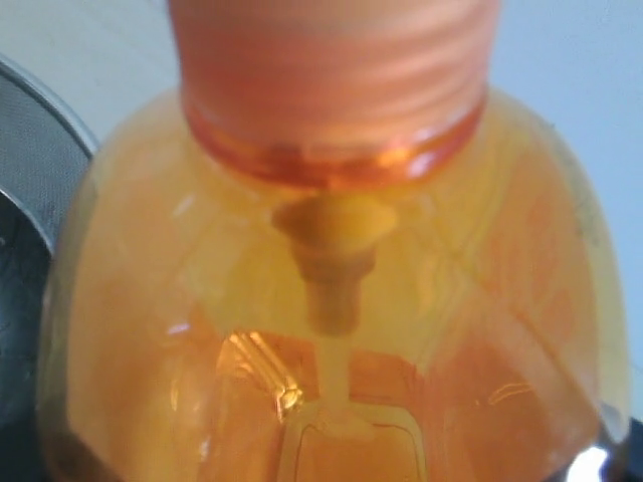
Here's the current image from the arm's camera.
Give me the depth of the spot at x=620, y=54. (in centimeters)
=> 28.7 centimeters
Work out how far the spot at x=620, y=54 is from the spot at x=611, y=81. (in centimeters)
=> 1.6 centimeters
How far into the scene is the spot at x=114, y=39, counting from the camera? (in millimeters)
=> 309 millimeters
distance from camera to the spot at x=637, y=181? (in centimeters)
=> 32.0 centimeters
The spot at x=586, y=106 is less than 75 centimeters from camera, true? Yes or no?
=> yes
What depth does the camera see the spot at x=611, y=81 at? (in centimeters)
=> 29.6 centimeters
